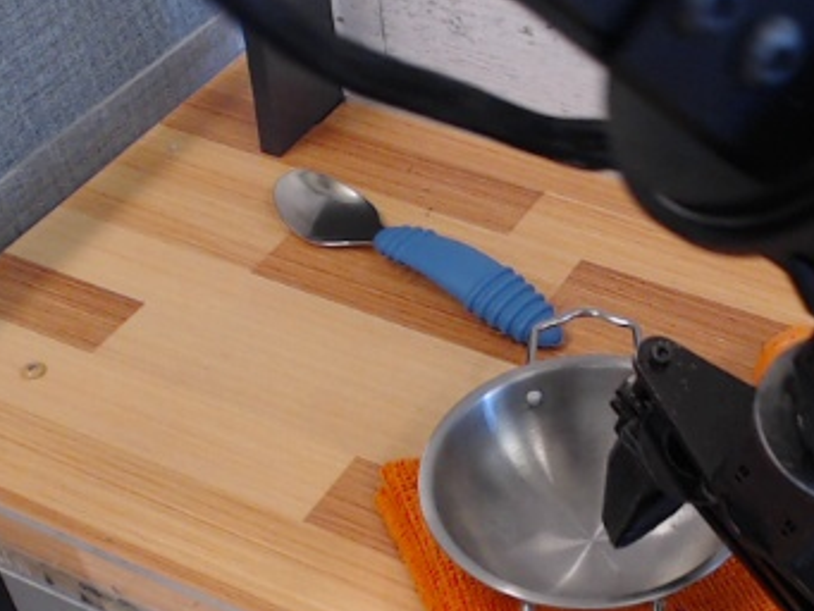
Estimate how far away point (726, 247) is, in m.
0.185
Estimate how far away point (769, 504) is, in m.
0.324
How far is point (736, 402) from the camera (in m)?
0.350
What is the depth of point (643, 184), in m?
0.191
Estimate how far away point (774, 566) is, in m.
0.353
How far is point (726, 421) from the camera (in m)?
0.347
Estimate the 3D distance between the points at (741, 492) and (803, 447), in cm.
3.8
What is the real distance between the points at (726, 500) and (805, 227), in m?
0.167
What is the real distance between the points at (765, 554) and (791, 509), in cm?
2.2
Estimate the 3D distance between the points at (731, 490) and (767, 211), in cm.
16.2
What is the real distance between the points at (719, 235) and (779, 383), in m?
0.123
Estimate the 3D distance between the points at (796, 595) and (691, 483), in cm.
3.8
